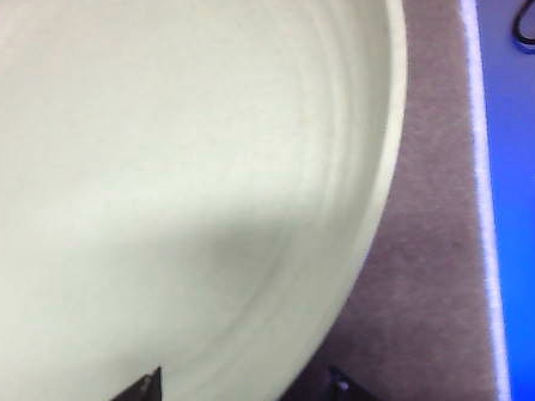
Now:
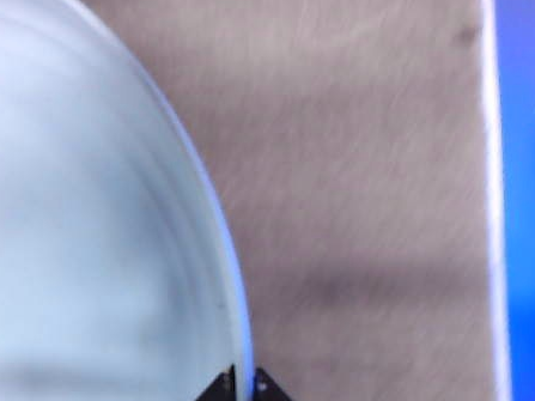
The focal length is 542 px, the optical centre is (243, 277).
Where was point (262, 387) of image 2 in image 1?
on the gripper
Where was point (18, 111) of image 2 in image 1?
out of view
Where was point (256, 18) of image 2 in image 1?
out of view
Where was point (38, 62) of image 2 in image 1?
out of view
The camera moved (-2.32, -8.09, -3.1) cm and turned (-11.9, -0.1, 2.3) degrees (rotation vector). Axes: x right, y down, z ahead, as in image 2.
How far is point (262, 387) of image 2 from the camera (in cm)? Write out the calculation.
Match in image 1: it moves with the camera, so can't triangulate
Depth by eye ≈ 11.7 cm
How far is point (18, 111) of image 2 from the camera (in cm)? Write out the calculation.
Match in image 1: out of view, so can't triangulate
Depth by eye ≈ 17.1 cm
